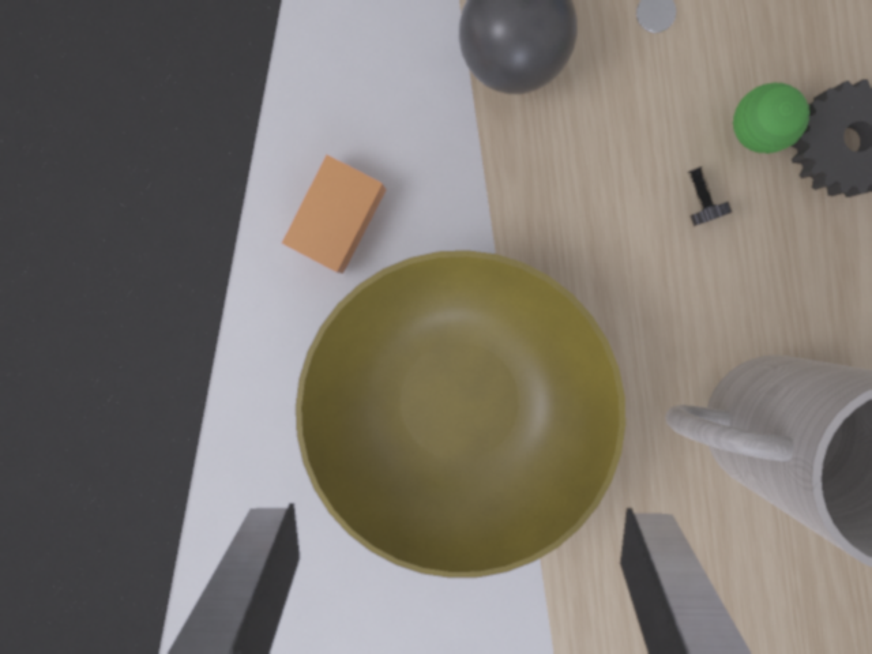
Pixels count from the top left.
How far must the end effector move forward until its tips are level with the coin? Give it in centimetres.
28.9 cm.

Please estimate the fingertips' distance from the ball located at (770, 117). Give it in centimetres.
28.4 cm.

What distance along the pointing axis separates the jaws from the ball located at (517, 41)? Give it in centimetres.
23.0 cm.

